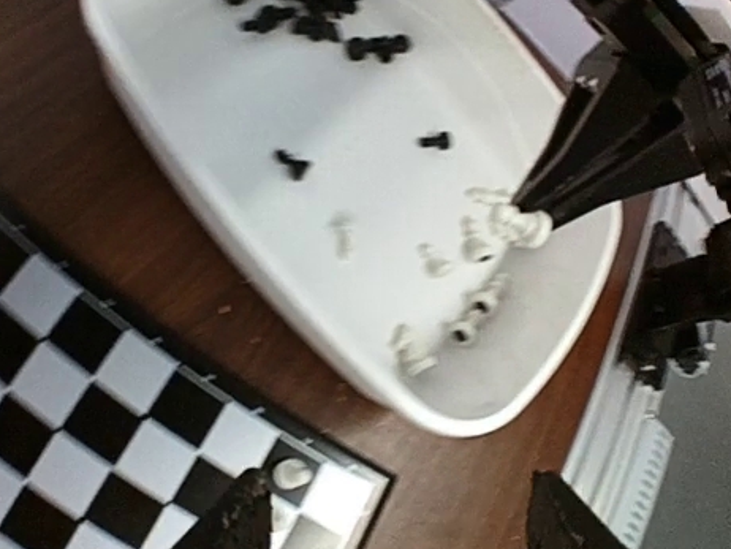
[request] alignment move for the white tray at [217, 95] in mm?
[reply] left 121; up 26
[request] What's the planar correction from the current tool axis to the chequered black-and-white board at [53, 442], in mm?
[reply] left 164; down 92
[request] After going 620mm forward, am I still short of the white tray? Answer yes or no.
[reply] No.
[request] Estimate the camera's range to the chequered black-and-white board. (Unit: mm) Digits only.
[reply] 203
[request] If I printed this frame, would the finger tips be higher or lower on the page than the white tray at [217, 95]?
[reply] Lower.
